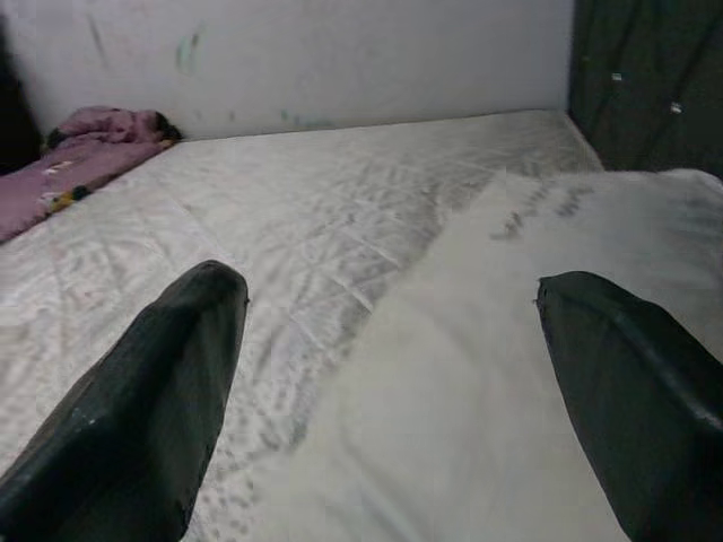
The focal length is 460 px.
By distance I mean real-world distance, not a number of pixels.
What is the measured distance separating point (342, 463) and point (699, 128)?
0.548 metres

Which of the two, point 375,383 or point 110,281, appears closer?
point 375,383

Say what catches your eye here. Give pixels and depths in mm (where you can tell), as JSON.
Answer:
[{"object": "purple cloth", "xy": [103, 136]}, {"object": "pillow", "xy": [508, 385], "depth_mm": 280}]

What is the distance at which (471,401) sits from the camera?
0.916 feet

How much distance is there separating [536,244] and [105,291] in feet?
2.276

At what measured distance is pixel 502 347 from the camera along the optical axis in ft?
1.004

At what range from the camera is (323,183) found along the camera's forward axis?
1.057 meters

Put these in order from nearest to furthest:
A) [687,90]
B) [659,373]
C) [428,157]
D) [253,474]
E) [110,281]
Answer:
[659,373] < [253,474] < [687,90] < [110,281] < [428,157]

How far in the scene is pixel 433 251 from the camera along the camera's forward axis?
45.7cm

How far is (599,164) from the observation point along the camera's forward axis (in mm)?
907

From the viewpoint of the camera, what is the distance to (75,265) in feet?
2.877

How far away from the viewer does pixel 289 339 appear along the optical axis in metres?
0.597

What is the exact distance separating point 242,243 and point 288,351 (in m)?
0.339

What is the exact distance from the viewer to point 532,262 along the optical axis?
375 mm

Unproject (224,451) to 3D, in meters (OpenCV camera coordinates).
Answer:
(-0.138, 0.186, 0.461)

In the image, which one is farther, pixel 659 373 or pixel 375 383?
pixel 375 383

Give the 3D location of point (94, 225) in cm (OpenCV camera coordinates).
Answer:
(-60.9, -9.2, 104.7)

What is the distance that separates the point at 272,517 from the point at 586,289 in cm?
28.2
